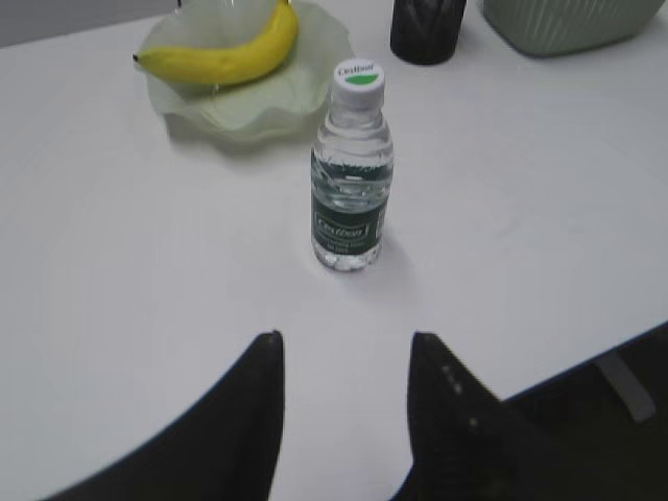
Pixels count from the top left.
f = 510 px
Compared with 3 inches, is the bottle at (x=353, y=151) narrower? Yes
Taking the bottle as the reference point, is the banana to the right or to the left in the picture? Left
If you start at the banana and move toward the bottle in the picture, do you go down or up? Down
